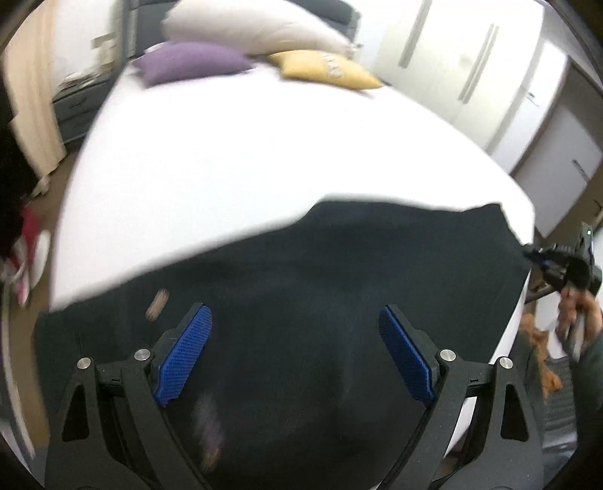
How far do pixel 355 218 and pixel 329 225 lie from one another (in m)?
0.039

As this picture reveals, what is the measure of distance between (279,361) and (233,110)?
0.553m

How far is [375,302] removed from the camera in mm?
224

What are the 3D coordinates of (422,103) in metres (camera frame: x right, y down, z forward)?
(1.518, -1.724, 2.118)

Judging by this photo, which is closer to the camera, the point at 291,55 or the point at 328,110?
the point at 328,110

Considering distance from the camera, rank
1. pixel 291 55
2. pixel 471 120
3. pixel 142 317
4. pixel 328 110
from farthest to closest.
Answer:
pixel 471 120 → pixel 291 55 → pixel 328 110 → pixel 142 317

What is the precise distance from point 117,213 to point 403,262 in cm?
36.9

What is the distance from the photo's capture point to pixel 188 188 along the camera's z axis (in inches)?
11.38

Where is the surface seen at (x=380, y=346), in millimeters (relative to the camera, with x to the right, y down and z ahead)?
(78, 95, 195)

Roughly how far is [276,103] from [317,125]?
159 mm

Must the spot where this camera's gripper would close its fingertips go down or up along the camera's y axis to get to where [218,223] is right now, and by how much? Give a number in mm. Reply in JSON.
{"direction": "up", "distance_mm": 61}

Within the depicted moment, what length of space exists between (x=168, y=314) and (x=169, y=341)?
11.0 centimetres

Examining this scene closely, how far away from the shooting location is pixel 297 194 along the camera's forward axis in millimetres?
328

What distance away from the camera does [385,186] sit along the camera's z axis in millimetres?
408

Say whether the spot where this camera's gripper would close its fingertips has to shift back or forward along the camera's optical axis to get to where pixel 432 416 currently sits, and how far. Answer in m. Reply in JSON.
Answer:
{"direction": "back", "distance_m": 0.087}

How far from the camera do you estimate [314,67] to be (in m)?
0.755

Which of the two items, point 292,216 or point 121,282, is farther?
point 292,216

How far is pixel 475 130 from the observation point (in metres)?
1.782

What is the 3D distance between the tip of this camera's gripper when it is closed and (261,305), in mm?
73

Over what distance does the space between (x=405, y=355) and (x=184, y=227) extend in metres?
0.252

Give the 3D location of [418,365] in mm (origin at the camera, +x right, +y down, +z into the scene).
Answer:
(45, 44, 68)

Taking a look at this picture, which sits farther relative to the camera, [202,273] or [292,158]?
[292,158]

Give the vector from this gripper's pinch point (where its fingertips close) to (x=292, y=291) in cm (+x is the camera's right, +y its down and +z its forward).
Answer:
(-0.4, 0.7, 7.7)

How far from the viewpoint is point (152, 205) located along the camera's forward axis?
25.6cm

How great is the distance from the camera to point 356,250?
10.08 inches

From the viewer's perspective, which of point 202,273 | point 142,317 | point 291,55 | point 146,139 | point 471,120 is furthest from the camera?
point 471,120

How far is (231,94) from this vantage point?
1.881ft
